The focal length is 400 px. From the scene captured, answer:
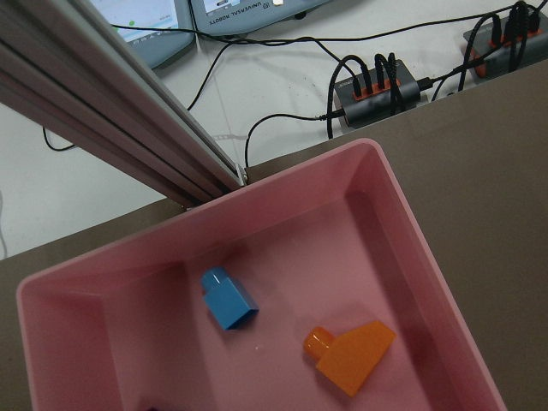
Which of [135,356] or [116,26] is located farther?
[116,26]

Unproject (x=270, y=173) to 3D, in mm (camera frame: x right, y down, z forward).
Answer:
(-5, -33, 419)

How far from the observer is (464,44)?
0.525m

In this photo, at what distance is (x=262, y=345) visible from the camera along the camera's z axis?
0.378 metres

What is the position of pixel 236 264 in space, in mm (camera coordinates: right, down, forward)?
(-39, 61, 404)

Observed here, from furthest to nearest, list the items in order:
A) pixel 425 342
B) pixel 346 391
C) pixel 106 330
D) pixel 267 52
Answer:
pixel 267 52 → pixel 106 330 → pixel 425 342 → pixel 346 391

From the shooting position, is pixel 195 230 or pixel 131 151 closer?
pixel 131 151

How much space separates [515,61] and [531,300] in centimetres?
26.5

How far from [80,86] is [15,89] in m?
0.029

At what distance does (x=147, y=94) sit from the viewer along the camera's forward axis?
22.7 cm

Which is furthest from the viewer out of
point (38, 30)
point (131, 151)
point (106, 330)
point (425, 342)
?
point (106, 330)

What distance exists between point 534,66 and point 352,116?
0.196 meters

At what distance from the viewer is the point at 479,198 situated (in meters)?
0.371

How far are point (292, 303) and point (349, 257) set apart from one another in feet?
0.233

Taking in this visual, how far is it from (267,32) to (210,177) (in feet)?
1.112

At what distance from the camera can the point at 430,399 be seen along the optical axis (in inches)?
13.25

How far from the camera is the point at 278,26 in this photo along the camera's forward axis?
59.4 cm

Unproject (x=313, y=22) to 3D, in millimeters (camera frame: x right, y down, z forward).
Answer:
(57, -268, 583)

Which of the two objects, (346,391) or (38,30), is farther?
(346,391)

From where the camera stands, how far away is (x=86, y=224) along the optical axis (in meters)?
0.581

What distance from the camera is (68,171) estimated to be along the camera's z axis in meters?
0.612

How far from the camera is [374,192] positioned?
36.4 centimetres

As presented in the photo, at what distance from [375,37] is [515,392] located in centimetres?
45.7
